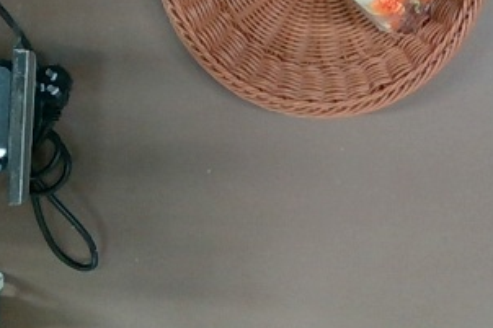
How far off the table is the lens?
~24.0 in

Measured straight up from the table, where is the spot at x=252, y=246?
~0.0 in

